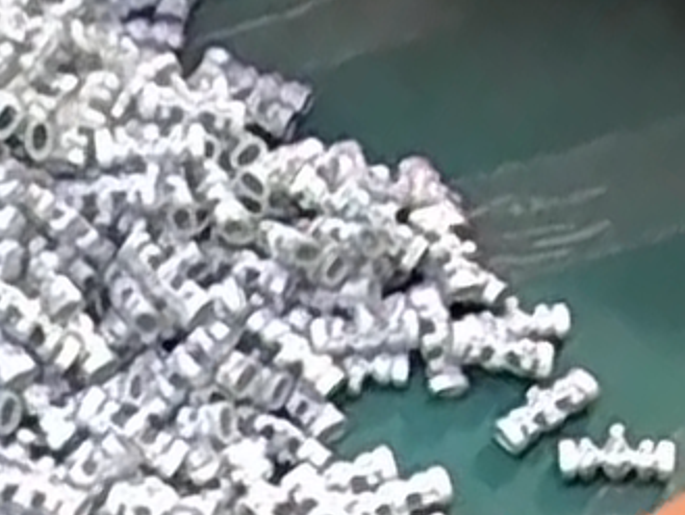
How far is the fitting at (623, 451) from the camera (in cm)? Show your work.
Edges: (555, 453), (676, 456)
Real size: about 3.2 cm
Size in pixels = sqrt((676 - 555)^2 + (456 - 453)^2) = 121 px
Focal length: about 1460 px
Distance from the camera = focal length * real size / size in pixels = 1460 * 3.2 / 121 = 38.6 cm
